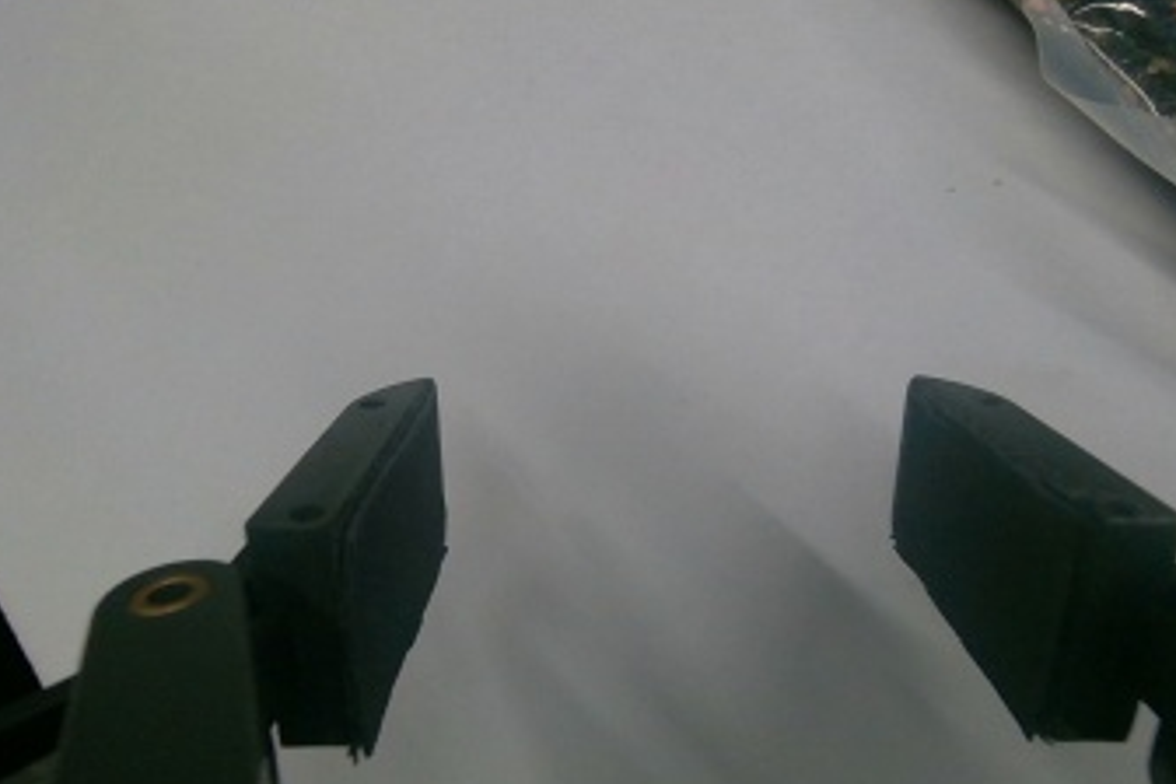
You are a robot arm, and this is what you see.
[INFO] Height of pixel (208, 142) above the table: 0.0cm
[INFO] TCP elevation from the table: 1.7cm
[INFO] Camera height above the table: 11.6cm
